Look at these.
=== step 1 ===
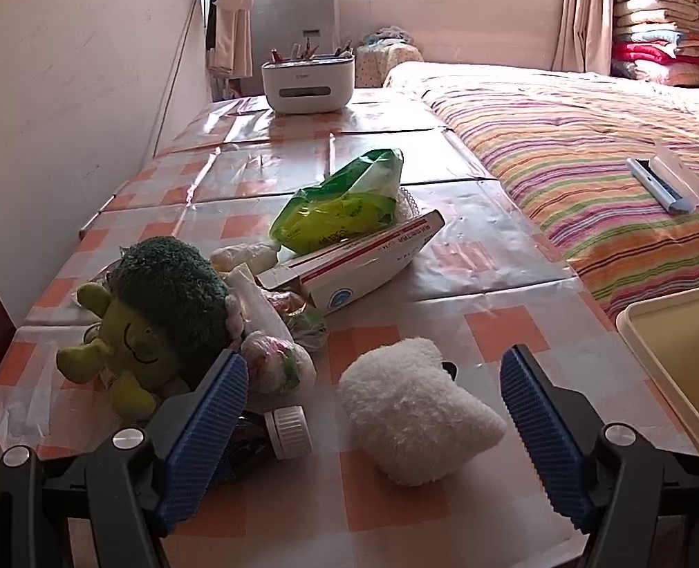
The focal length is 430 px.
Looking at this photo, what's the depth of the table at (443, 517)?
It's 20.6 centimetres away.

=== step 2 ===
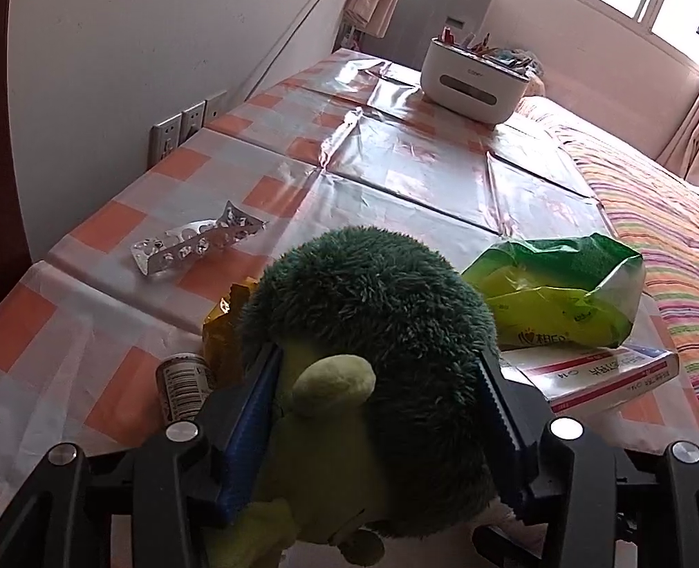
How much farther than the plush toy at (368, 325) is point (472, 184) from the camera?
Point (472, 184) sits 39.5 centimetres further back.

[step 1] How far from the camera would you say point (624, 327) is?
Looks like 30.0 centimetres.

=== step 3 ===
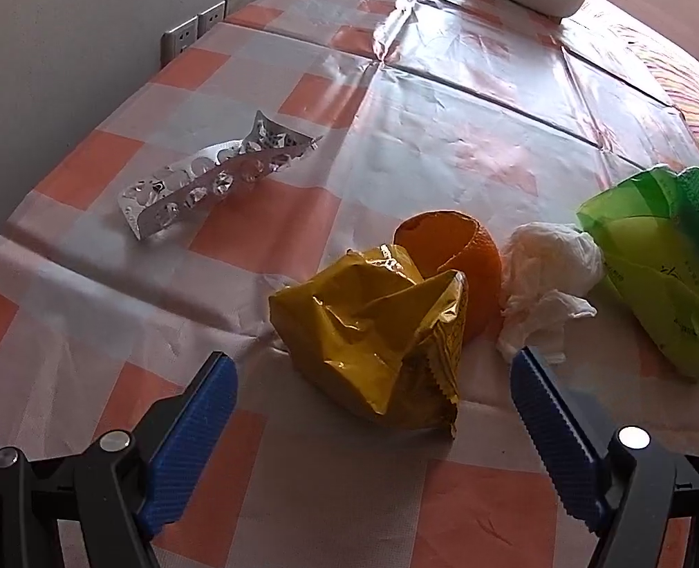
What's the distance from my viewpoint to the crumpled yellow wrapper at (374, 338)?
I'd estimate 13.0 centimetres.

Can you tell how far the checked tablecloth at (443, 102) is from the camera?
27.9 centimetres.

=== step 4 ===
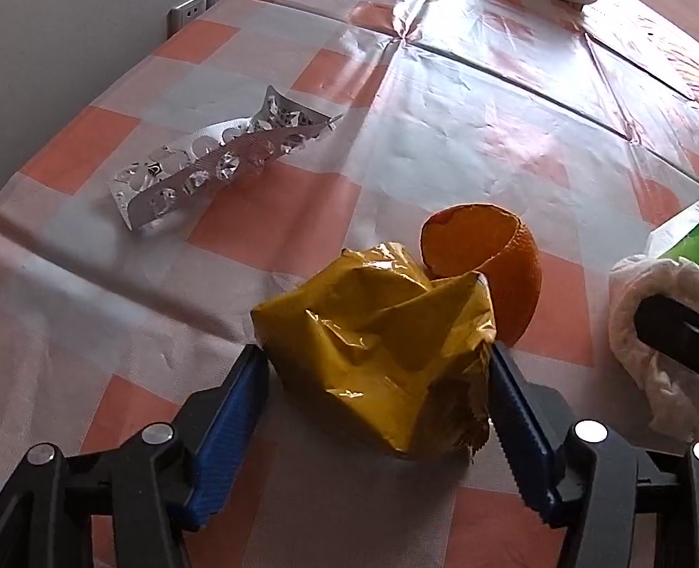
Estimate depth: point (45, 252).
I'd estimate 12.9 centimetres.

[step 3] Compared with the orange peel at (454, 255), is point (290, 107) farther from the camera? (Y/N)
Y.

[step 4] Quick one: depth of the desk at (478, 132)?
It's roughly 22.3 centimetres from the lens.

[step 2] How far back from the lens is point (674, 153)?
213.9 centimetres, roughly.

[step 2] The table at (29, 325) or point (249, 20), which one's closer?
The table at (29, 325) is the nearer one.

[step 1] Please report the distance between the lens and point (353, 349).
31.9 centimetres, roughly.

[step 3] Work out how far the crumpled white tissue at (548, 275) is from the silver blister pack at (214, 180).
Just about 14.6 centimetres.

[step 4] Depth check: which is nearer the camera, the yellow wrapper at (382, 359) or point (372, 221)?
Going with the yellow wrapper at (382, 359).

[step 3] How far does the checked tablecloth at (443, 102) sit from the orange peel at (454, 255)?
That's roughly 17.4 centimetres.

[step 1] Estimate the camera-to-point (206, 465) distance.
8.9 centimetres, roughly.

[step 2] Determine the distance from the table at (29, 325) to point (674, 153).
Just about 317.4 centimetres.

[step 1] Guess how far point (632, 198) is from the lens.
Looks like 48.9 centimetres.

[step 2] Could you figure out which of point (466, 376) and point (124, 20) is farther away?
Point (124, 20) lies farther out.

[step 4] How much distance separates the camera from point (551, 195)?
Approximately 20.6 centimetres.

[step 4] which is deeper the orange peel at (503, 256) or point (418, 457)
Probably the orange peel at (503, 256).

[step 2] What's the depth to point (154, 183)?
Maybe 32.3 centimetres.

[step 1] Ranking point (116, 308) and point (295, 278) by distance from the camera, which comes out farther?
Looks like point (295, 278).

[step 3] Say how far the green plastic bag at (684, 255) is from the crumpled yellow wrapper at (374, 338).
Just about 16.7 centimetres.

